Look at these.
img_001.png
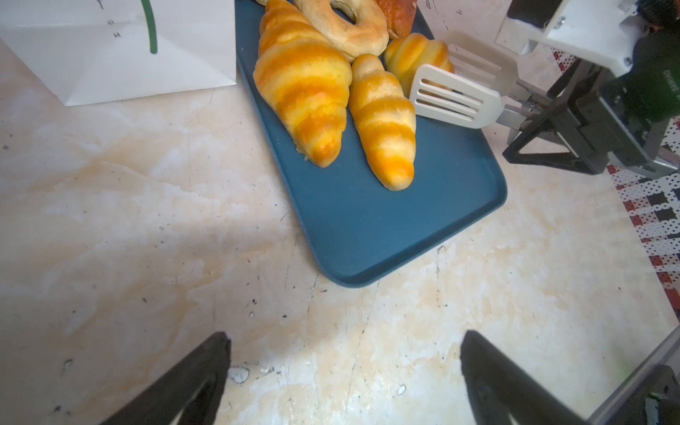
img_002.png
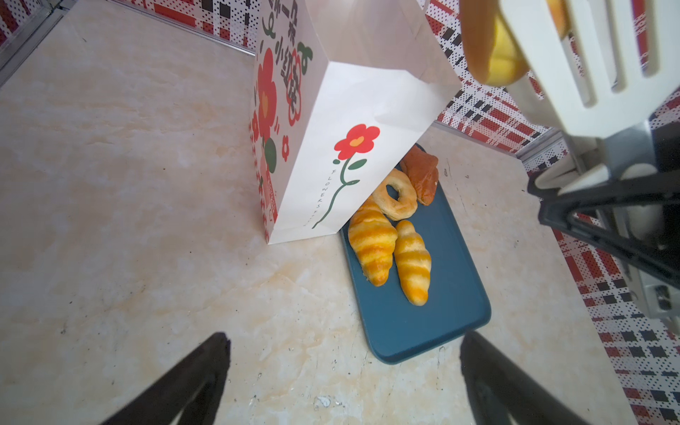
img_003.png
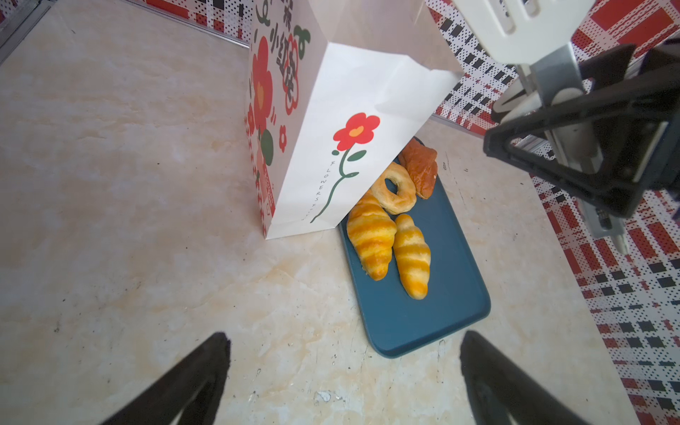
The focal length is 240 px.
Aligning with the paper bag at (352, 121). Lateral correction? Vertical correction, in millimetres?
8 millimeters to the right, then 62 millimeters up.

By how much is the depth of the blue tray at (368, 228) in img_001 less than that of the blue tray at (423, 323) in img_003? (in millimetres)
161 millimeters.

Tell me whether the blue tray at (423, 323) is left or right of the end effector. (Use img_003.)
Right.

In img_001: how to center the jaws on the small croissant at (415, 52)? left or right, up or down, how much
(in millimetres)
76 millimeters to the right, then 113 millimeters up.

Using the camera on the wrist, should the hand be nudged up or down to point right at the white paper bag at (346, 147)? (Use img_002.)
Up.

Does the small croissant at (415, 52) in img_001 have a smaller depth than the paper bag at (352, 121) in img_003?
Nope.

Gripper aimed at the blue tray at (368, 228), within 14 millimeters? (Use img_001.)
Nope.

